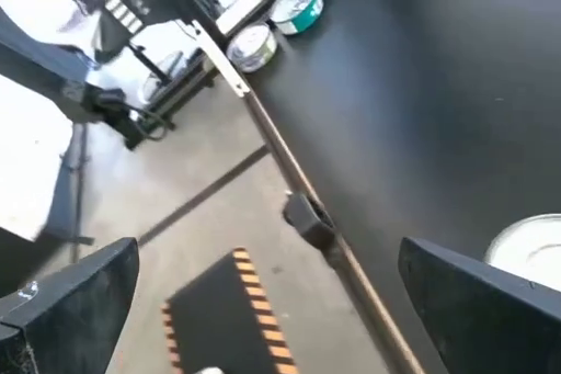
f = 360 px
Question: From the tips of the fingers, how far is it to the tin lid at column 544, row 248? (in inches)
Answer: 9.5 inches.

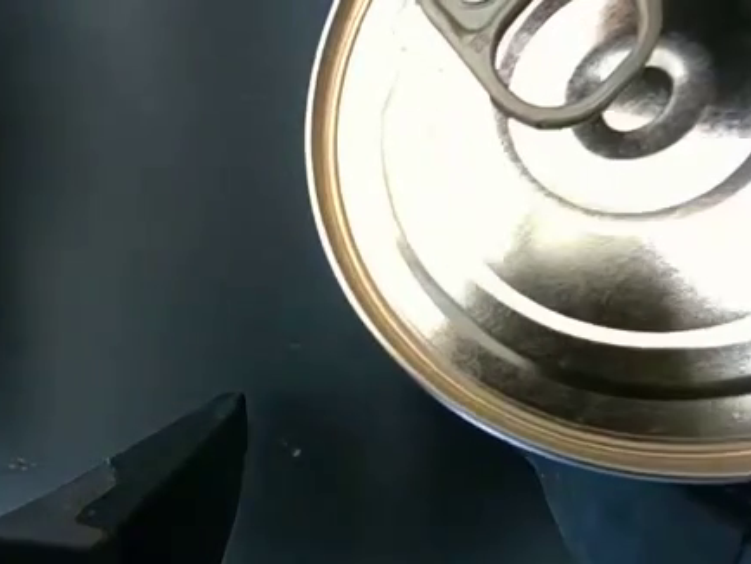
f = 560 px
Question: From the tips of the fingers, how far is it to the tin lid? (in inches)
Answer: 1.9 inches.

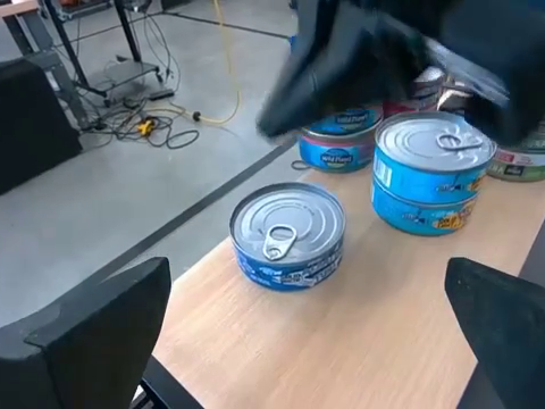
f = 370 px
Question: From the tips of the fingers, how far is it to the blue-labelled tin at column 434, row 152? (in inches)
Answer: 7.7 inches.

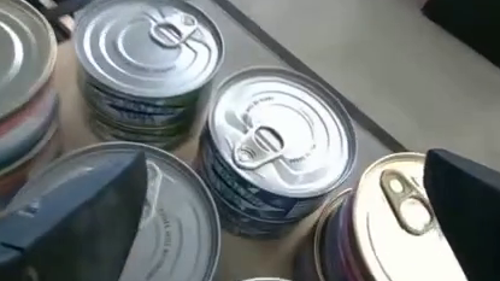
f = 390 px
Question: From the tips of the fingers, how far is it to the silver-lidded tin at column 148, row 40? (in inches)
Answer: 6.4 inches.

